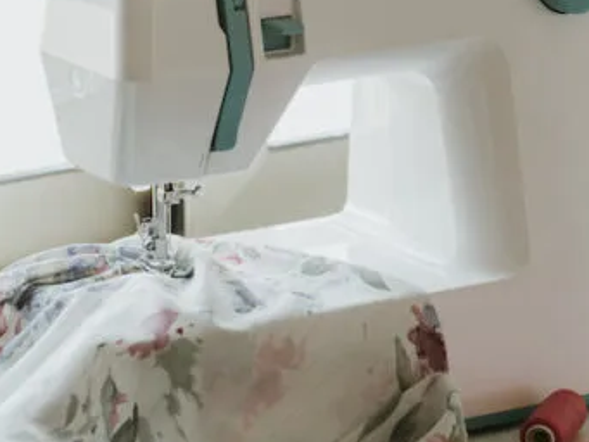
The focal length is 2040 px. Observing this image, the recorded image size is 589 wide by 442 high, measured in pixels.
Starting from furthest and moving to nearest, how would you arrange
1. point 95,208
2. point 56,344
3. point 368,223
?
1. point 95,208
2. point 368,223
3. point 56,344

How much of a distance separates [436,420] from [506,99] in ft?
0.71

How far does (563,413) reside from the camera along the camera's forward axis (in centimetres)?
131

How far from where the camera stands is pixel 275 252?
132 cm

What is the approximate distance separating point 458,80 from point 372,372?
0.20m

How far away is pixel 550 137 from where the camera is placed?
1.33 meters

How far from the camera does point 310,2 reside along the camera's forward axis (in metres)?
1.23

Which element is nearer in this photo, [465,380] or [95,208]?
[465,380]

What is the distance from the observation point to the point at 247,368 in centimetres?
121

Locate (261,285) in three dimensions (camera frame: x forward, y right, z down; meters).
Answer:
(1.26, -0.02, 0.04)

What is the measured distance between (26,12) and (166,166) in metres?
0.64

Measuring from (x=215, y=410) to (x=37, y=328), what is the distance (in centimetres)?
12

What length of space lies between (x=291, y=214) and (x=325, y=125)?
0.34 feet

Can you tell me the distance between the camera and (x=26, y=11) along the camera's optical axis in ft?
5.98

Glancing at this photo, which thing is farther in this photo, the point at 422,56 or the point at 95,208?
the point at 95,208

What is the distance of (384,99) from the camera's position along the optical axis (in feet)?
4.54

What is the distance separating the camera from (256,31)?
1214mm

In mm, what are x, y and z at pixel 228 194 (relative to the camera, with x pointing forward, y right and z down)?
(1866, -60, -24)

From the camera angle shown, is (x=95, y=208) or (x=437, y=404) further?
(x=95, y=208)

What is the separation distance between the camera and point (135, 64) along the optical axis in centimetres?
118

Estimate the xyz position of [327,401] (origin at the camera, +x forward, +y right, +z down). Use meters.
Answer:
(1.23, 0.02, 0.11)

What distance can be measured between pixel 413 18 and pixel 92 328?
0.28m

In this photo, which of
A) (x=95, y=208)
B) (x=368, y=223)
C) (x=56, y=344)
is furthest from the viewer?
(x=95, y=208)
